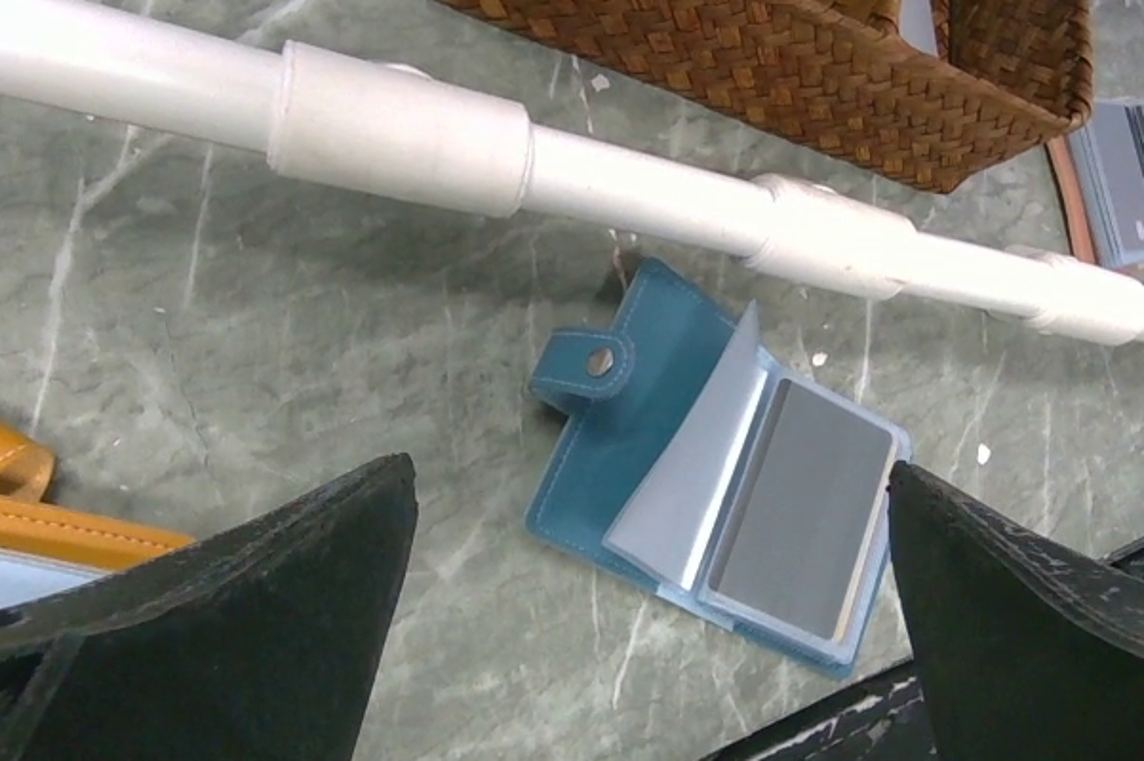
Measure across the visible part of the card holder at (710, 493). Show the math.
Actual size ≈ 10.1 cm
Edges: (656, 593), (770, 357)
Size in the image = √((770 − 656)² + (593 − 357)²) = 262 px
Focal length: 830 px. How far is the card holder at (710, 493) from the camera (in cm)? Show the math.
Distance = focal length × actual size ÷ size in the image = 830 × 10.1 ÷ 262 = 32.0 cm
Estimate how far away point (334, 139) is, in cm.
20.5
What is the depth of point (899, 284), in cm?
30.3
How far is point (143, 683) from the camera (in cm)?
7.4
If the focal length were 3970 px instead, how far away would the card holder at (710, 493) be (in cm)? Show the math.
Distance = focal length × actual size ÷ size in the image = 3970 × 10.1 ÷ 262 = 153.0 cm
